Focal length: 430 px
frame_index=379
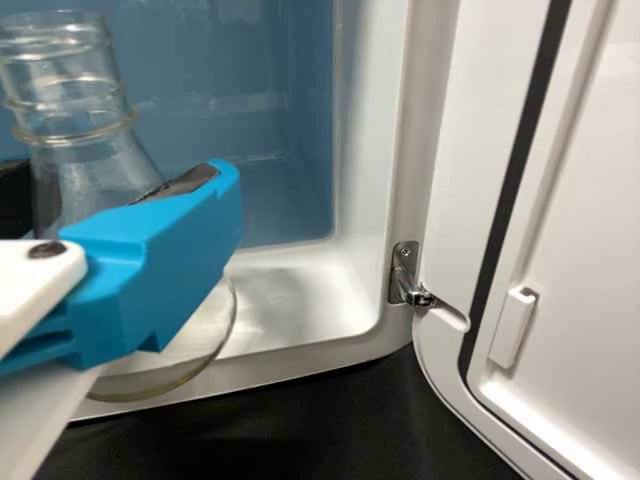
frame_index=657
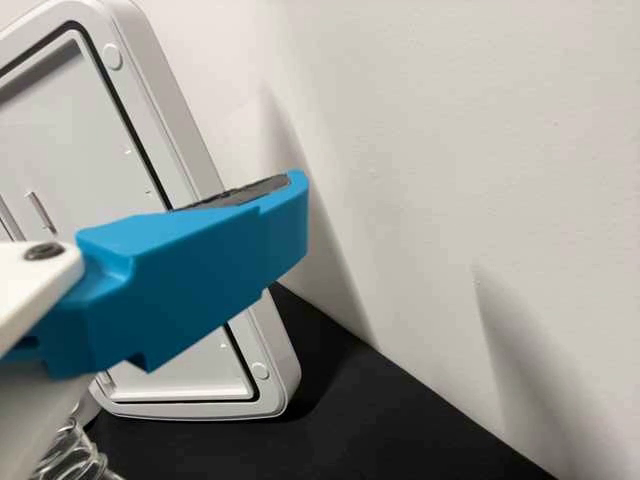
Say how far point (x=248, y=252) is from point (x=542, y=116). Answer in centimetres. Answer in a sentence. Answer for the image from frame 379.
It comes to 18.7 cm.
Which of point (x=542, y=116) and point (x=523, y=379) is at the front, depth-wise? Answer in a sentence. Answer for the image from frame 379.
Point (x=542, y=116) is in front.
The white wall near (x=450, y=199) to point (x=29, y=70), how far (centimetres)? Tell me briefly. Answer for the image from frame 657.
33.8 cm or so.
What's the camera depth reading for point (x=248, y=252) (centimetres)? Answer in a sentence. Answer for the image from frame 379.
The depth is 27.0 cm.
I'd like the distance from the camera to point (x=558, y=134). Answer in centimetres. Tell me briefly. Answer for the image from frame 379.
12.0 cm or so.
